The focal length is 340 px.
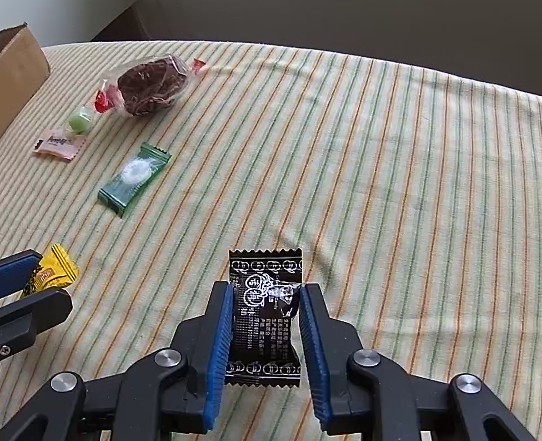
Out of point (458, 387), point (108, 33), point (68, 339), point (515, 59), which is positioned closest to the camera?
point (458, 387)

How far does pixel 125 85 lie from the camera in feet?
0.63

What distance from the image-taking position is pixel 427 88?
205 millimetres

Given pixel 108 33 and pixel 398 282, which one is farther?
pixel 108 33

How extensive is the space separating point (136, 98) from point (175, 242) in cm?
10.2

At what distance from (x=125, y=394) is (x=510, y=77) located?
0.73 m

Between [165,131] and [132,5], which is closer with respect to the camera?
[165,131]

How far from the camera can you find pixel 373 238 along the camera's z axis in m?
0.16

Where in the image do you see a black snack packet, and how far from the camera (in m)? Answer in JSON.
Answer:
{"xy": [264, 328], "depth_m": 0.118}

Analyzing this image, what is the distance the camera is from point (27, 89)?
25.4 cm

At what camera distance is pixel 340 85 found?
0.21 m

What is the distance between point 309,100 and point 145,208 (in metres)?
0.12

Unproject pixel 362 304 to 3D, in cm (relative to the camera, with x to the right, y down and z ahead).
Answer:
(4.0, 3.7, 14.4)

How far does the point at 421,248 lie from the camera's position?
15.3 centimetres

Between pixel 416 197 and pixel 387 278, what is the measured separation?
4.8cm

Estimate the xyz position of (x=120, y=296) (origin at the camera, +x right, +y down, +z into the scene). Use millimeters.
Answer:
(-75, 39, 157)

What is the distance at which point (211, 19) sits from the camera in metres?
0.64

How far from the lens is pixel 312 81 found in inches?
8.57
